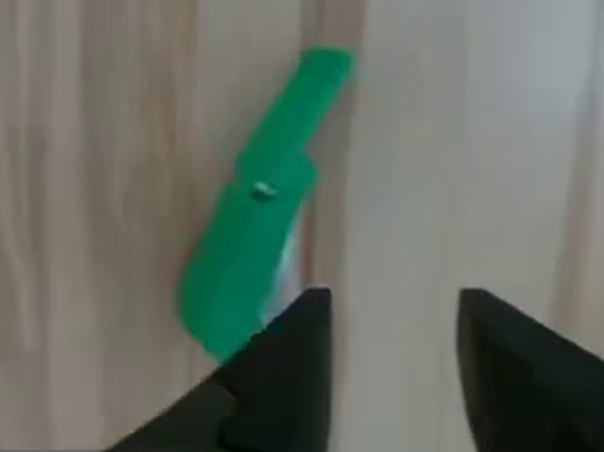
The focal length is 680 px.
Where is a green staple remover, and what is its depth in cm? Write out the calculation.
Position in the image: (234, 265)
Opposite edges: (204, 349), (316, 48)
Size in the image = √((316 - 204)² + (349 - 48)²) = 321 px
True size ≈ 7.2 cm
Distance = focal length × true size / size in the image = 680 × 7.2 / 321 = 15.3 cm
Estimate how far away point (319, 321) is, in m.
0.090
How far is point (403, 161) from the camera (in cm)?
17.0
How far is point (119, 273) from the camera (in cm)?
15.1
